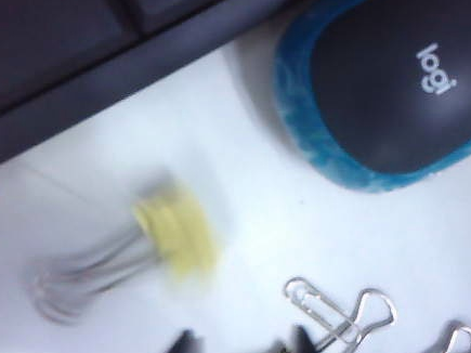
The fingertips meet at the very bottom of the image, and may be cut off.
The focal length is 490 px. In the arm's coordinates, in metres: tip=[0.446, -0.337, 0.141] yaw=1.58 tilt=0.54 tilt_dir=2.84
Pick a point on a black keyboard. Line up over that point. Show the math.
Black keyboard: pixel (69, 25)
Going straight down, the gripper lands at: (232, 275)
Gap right in the picture ≈ -0.038 m
Gap up in the picture ≈ 0.063 m
Picture right, in the arm's axes = (cos(yaw), sin(yaw)) = (cos(1.58), sin(1.58)) = (-0.009, 1.000)
Picture up, in the arm's axes = (-sin(yaw), cos(yaw)) = (-1.000, -0.009)
Move = gap right × picture right + gap up × picture up = -0.038 × (-0.009, 1.000) + 0.063 × (-1.000, -0.009) = (-0.063, -0.039) m
Target = tip + move = (0.446, -0.337) + (-0.063, -0.039) = (0.383, -0.376) m
Distance to move = √((-0.063)² + (-0.039)²) = 0.074 m
Lined up before the move (within 0.02 m)? 0.074 ≥ 0.02, so no
